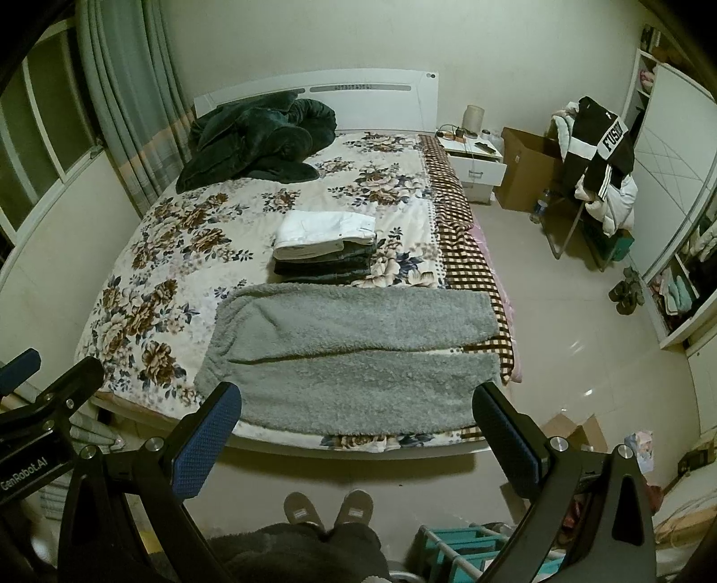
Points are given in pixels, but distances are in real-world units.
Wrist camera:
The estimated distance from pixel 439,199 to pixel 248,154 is 97.5 centimetres.
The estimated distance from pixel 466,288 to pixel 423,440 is 49.3 centimetres.
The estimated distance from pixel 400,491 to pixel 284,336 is 77.5 centimetres.
